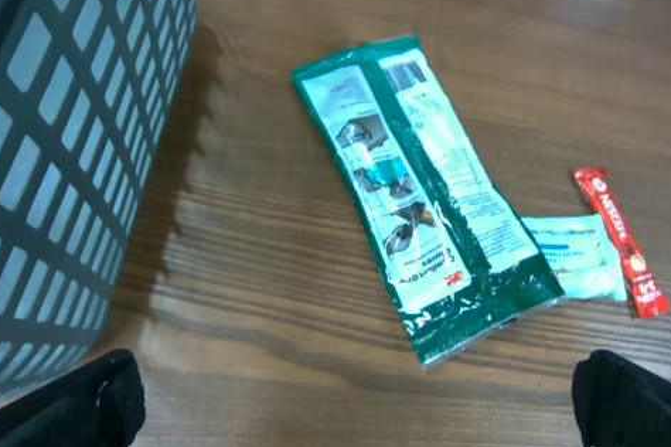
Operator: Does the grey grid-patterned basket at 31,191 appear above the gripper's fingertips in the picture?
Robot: Yes
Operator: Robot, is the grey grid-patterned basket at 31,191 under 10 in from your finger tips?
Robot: Yes
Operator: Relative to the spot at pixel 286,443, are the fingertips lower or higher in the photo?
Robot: Higher
